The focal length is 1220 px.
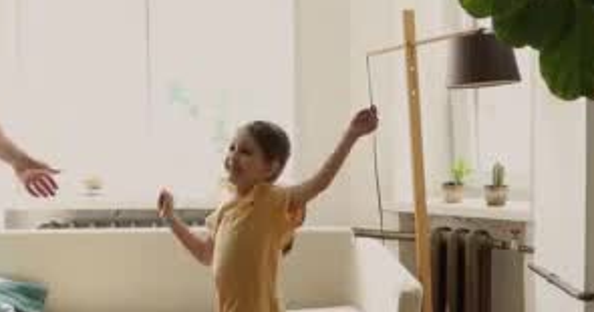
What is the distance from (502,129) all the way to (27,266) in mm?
1912

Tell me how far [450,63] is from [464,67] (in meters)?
0.08

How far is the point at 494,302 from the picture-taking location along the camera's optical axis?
4.66 meters

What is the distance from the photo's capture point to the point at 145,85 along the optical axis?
5433 mm

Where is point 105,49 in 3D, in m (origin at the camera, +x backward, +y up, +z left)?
(-5.41, 0.48, 0.85)

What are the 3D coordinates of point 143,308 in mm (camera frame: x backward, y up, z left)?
(-4399, -553, 552)

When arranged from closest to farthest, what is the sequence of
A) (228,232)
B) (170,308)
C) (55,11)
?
(228,232), (170,308), (55,11)

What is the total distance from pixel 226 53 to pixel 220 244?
2302 millimetres

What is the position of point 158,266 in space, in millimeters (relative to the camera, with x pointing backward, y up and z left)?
(-4415, -402, 503)

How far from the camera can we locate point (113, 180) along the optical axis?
5.39 metres

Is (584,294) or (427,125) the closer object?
(584,294)

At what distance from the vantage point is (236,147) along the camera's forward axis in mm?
3273

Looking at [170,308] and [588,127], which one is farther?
[170,308]

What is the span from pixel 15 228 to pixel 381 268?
1.75 metres

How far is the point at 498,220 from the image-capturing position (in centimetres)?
461

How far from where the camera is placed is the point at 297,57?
5047mm

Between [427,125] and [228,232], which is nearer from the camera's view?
[228,232]

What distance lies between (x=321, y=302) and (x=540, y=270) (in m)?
0.94

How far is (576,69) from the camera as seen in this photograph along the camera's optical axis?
2202 millimetres

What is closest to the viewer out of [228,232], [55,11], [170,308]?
[228,232]

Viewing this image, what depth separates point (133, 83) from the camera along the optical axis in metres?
5.43

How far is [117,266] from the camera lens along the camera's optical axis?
4.40 metres

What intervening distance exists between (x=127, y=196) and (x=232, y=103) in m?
0.64
